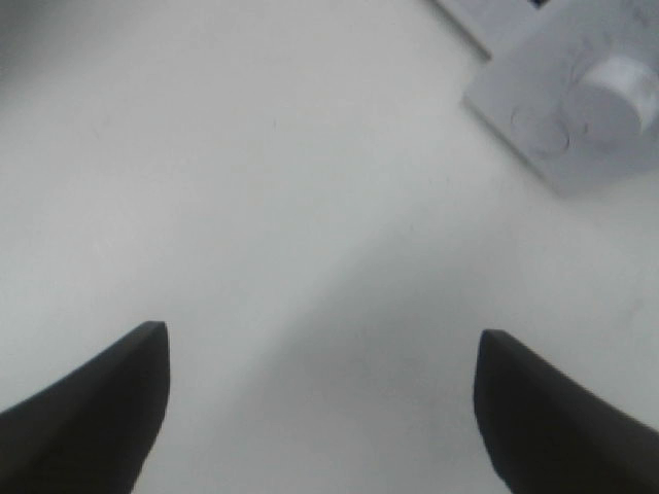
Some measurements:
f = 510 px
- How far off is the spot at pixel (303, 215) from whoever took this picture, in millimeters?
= 300
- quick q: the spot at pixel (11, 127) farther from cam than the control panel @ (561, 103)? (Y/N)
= Y
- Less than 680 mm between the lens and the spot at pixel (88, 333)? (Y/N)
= Y
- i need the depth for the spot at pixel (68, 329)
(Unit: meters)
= 0.286
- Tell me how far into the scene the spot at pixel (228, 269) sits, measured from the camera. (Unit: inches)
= 11.6
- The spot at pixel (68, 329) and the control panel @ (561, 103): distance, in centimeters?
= 28.1
